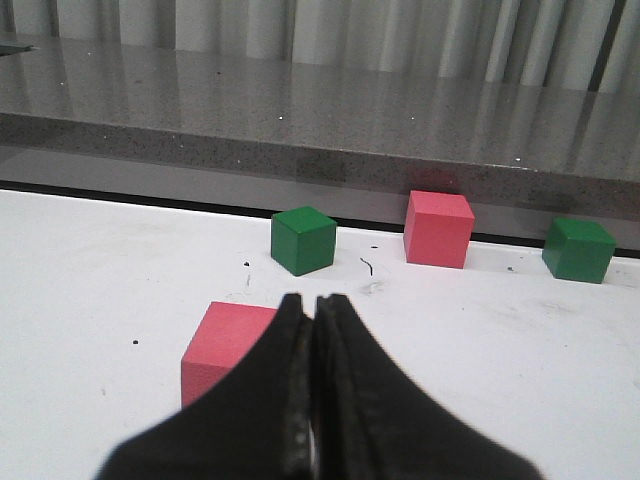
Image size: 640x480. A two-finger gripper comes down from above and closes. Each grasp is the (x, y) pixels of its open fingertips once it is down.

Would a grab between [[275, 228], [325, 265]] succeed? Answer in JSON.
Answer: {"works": true}

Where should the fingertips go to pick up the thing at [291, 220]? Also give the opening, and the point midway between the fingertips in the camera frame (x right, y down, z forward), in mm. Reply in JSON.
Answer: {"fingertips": [[264, 235], [341, 256]], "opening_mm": 87, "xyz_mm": [-20, 29, 500]}

